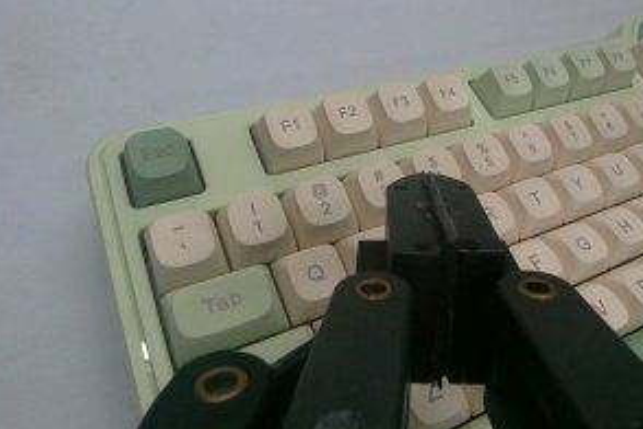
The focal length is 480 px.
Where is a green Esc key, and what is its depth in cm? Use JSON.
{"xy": [158, 158], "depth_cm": 12.6}
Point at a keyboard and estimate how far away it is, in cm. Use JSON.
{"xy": [615, 138], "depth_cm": 17.2}
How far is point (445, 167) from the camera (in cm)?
14.8
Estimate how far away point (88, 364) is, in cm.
13.0
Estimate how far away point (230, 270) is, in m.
0.124
